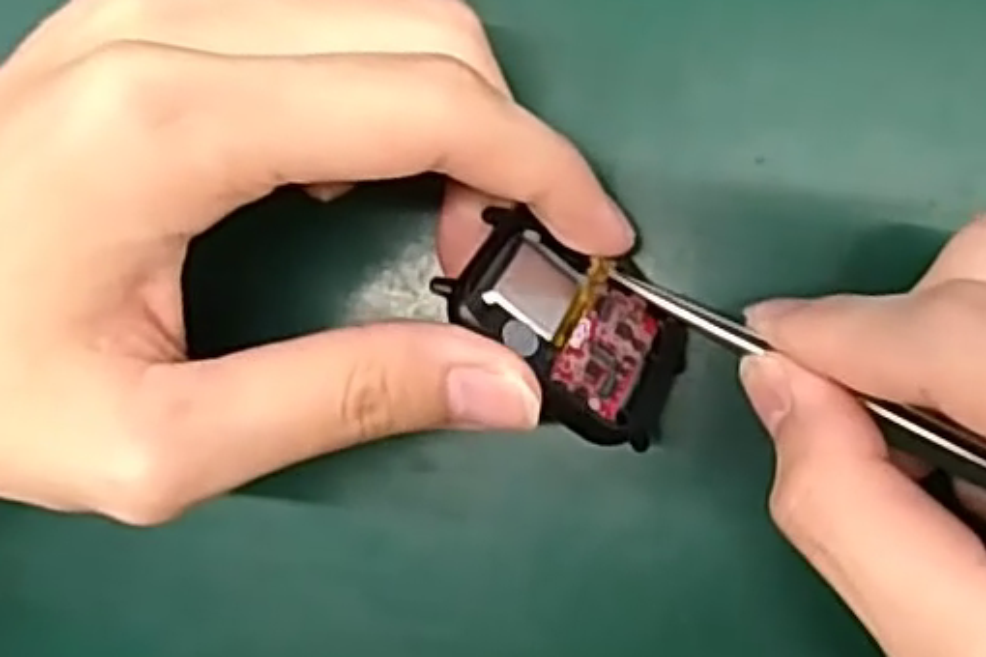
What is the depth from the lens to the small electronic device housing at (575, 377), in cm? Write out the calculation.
Opposite edges: (431, 279), (653, 441)
Physical size across the view ~ 5.3 cm
Size in the image = sqrt((653 - 431)**2 + (441 - 279)**2) = 275 px
Focal length ~ 1160 px
Distance from the camera = focal length * physical size / size in the image = 1160 * 5.3 / 275 = 22.4 cm
